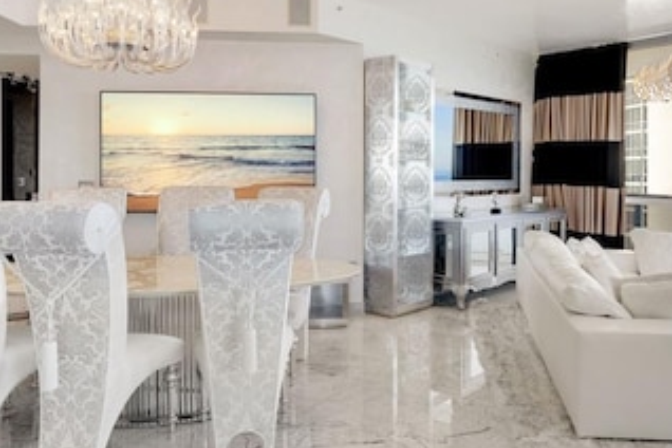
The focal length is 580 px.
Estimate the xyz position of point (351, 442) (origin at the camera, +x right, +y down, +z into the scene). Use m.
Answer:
(0.09, 0.97, 2.72)

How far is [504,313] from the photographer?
4.91 meters

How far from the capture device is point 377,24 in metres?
4.92

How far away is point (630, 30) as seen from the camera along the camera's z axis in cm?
535

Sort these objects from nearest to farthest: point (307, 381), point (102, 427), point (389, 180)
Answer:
1. point (102, 427)
2. point (307, 381)
3. point (389, 180)

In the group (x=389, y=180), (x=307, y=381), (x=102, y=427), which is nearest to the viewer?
(x=102, y=427)

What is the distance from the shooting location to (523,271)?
4461mm

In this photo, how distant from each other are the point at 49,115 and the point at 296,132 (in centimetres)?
195

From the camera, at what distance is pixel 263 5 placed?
14.7ft

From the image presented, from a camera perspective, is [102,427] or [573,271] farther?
[573,271]

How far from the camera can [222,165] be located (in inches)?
193

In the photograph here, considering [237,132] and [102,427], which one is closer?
[102,427]

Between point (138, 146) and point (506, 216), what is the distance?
336 centimetres

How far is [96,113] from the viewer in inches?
192

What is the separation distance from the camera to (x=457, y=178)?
19.4ft

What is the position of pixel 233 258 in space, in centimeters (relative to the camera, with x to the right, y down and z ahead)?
(-40, 13, 245)

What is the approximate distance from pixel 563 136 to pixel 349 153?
2717mm

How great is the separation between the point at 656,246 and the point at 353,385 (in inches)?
104

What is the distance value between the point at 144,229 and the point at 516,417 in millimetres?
3359

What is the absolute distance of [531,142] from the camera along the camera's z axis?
6.59 m

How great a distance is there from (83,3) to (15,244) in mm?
1428

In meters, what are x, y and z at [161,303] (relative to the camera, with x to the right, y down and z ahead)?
(-0.87, 0.39, 3.14)
